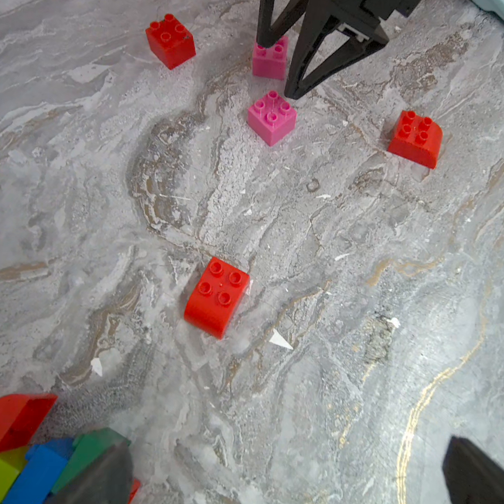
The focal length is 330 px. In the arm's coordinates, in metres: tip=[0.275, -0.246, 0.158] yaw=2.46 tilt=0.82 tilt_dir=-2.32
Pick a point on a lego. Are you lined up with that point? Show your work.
Lego: at (211, 305)
Spot straight below the gripper: (273, 421)
Offset right in the image ≈ -0.047 m
Offset up in the image ≈ 0.072 m
Image right, in the arm's axes = (cos(yaw), sin(yaw)) = (cos(2.46), sin(2.46)) = (-0.777, 0.630)
Image up, in the arm's axes = (-sin(yaw), cos(yaw)) = (-0.630, -0.777)
Move = offset right · image right + offset up · image up = -0.047 · (-0.777, 0.630) + 0.072 · (-0.630, -0.777) = (-0.009, -0.086) m
Goal = tip + move = (0.275, -0.246) + (-0.009, -0.086) = (0.266, -0.332) m
Distance to move = √((-0.009)² + (-0.086)²) = 0.086 m
Lined up (within 0.02 m)? 0.086 ≥ 0.02, so no
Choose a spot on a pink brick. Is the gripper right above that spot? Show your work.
Pink brick: at (272, 115)
Spot straight below the gripper: (273, 421)
Offset right in the image ≈ -0.005 m
Offset up in the image ≈ 0.229 m
Image right, in the arm's axes = (cos(yaw), sin(yaw)) = (cos(2.46), sin(2.46)) = (-0.777, 0.630)
Image up, in the arm's axes = (-sin(yaw), cos(yaw)) = (-0.630, -0.777)
Move = offset right · image right + offset up · image up = -0.005 · (-0.777, 0.630) + 0.229 · (-0.630, -0.777) = (-0.140, -0.181) m
Goal = tip + move = (0.275, -0.246) + (-0.140, -0.181) = (0.135, -0.427) m
Distance to move = √((-0.140)² + (-0.181)²) = 0.229 m
Lined up (within 0.02 m)? 0.229 ≥ 0.02, so no
